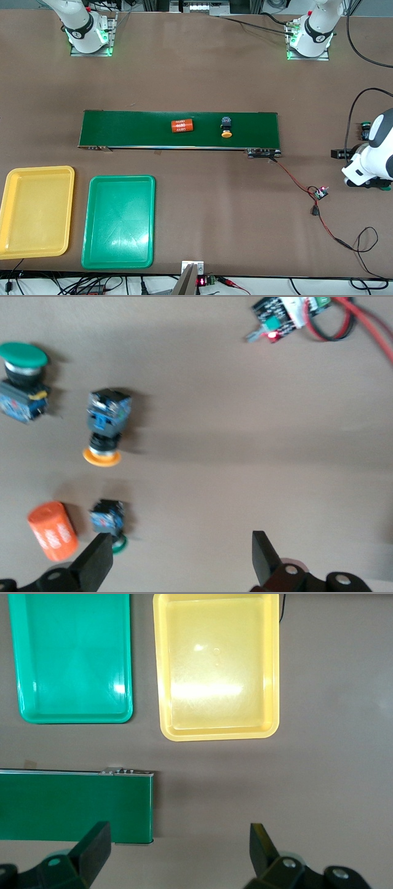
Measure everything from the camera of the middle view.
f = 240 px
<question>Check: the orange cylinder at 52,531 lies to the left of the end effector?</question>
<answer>yes</answer>
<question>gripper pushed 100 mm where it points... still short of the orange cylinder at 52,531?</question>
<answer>yes</answer>
